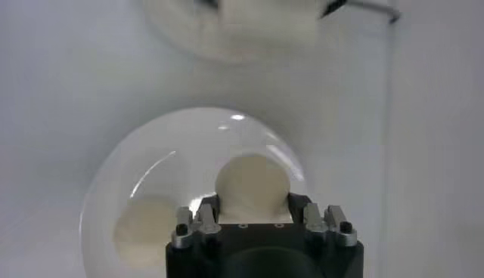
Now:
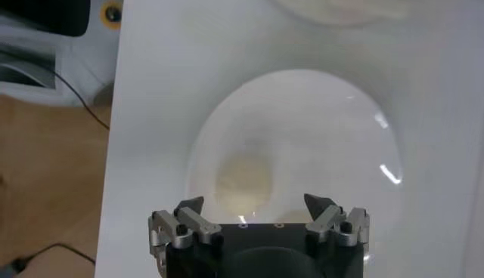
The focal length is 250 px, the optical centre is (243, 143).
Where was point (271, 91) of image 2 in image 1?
[170, 131]
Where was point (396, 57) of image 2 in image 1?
[299, 89]
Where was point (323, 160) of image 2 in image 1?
hidden
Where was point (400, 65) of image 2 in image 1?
[303, 96]
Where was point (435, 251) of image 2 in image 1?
hidden
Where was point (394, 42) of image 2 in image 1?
[295, 75]
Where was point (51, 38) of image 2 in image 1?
out of view
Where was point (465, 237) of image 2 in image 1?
[378, 252]
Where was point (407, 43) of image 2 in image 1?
[308, 75]
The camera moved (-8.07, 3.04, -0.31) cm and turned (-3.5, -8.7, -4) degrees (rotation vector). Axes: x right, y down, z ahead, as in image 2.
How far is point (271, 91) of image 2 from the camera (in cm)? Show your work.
Same point in image 1: (170, 131)
Lens distortion: small
With the camera's turn undone = (170, 131) rotated by (3.5, 8.7, 4) degrees = (211, 113)
Parallax in x = 211 - 271 = -60 px
Pixels from centre = 211 - 243 = -32 px
Depth = (focal length · move right - pixels from centre · move ahead) / parallax = (250 · (-8.07) - (-32) · (-0.31)) / (-60) = (-2017.5 - 9.92) / (-60) = -2027.42 / (-60) = 33.8 cm
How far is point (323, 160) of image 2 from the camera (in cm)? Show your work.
Same point in image 1: hidden, so can't triangulate
Estimated depth ≈ 36.9 cm
